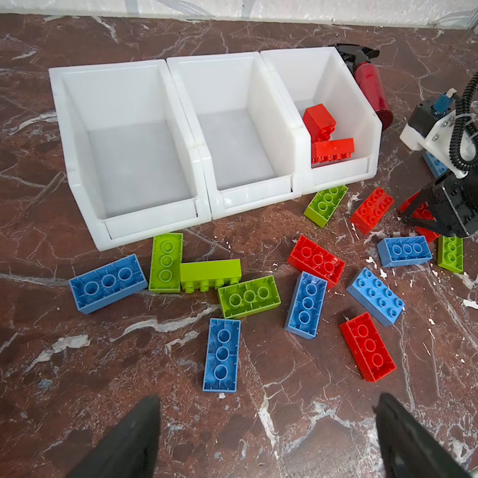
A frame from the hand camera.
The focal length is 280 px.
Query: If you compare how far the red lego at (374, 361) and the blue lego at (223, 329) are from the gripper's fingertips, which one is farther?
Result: the red lego
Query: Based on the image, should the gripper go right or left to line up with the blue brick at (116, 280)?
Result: left
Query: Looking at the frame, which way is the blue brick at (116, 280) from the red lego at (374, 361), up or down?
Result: up
